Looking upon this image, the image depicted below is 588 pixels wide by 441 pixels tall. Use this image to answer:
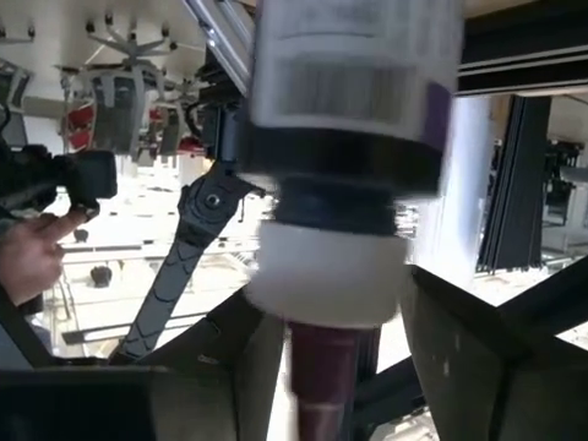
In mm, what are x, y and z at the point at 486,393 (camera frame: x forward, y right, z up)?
(62, 31, -28)

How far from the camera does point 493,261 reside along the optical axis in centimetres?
365.8

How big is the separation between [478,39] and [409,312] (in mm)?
154

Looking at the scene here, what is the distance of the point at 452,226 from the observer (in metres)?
3.567

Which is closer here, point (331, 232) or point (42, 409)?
point (42, 409)

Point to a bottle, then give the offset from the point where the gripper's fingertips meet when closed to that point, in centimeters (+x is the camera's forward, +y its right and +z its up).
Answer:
[346, 184], offset (-3.5, -0.6, 2.5)

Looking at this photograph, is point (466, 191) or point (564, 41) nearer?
point (564, 41)

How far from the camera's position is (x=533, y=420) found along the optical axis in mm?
51

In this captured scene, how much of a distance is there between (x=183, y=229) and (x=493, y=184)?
362.7 centimetres

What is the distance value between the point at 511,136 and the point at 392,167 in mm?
3822

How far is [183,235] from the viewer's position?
1.598 ft

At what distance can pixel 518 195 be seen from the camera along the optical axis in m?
3.501

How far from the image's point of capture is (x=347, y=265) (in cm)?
7.7

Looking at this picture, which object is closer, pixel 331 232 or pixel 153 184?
pixel 331 232

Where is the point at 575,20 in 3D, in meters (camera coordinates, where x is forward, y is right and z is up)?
(0.149, 0.110, 0.078)

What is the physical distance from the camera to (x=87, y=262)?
436.5 centimetres

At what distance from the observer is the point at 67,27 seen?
334.6 centimetres

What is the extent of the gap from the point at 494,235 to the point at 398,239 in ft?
12.899
